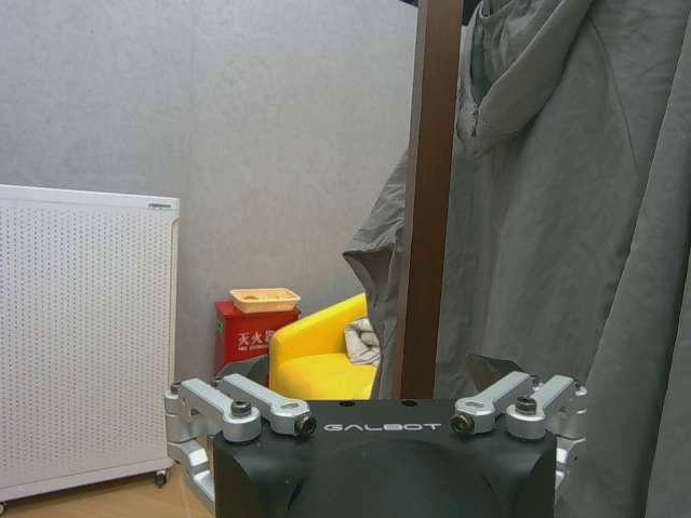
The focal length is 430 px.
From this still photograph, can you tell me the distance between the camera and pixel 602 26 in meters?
0.30

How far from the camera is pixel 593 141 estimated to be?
0.29 m

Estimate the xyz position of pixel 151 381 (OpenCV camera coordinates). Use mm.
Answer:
(-689, 436, 1504)

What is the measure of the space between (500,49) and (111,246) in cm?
135.0

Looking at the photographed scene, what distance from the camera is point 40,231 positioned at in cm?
128.9

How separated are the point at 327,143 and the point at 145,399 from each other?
1.39 metres

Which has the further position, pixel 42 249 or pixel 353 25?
pixel 353 25

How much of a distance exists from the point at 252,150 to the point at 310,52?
55.5 cm

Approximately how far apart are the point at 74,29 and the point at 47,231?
820 millimetres

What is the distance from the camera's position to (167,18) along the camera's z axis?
1716 millimetres

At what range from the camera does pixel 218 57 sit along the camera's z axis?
72.13 inches

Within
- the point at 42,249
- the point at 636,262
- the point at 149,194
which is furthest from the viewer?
the point at 149,194

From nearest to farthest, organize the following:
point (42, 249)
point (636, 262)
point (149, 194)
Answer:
point (636, 262) < point (42, 249) < point (149, 194)

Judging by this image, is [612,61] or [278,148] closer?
[612,61]

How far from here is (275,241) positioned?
2.06 meters

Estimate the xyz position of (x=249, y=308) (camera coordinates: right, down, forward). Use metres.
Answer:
(-0.410, 0.213, 1.816)

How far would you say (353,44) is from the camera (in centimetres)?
211.7

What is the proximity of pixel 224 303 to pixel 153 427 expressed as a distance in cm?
59.1

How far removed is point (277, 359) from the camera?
1802 mm

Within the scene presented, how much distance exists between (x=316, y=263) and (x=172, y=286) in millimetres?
820

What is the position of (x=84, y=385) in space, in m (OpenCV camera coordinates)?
(-0.867, 0.422, 1.402)

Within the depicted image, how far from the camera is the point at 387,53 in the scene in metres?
2.22

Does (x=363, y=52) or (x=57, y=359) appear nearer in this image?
(x=57, y=359)
